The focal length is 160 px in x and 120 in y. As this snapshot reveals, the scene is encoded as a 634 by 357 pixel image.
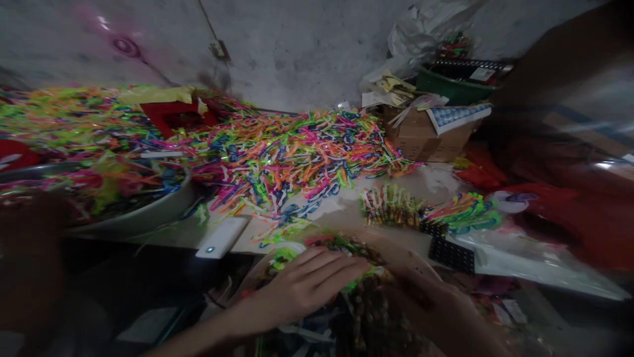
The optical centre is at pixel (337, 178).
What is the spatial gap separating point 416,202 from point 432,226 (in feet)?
0.438

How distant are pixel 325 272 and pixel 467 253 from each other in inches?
21.05

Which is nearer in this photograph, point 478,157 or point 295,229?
point 295,229

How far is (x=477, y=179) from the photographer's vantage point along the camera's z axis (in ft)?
2.384

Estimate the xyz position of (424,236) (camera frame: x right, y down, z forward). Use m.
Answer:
(0.283, 0.252, 0.509)

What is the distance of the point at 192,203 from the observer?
1.930 ft

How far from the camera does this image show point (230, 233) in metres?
0.469

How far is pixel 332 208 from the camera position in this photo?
0.590 meters

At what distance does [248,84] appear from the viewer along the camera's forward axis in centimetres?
109.4

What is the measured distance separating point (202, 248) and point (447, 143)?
1089 mm

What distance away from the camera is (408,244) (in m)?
0.486

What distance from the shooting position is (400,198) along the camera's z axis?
572 millimetres

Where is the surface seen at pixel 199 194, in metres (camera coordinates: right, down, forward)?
(-0.548, 0.085, 0.618)

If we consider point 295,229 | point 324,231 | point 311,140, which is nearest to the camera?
point 324,231

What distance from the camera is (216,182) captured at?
653 millimetres

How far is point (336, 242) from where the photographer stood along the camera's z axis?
1.202 ft

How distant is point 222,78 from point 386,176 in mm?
1411

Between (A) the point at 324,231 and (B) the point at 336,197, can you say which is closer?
(A) the point at 324,231

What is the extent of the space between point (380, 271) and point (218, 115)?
1.375m

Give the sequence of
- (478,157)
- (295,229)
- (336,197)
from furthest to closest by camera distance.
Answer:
(478,157), (336,197), (295,229)

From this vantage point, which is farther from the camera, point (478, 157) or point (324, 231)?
point (478, 157)

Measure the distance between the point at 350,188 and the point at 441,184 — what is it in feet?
1.464

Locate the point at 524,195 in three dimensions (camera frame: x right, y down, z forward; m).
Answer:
(0.520, 0.062, 0.435)
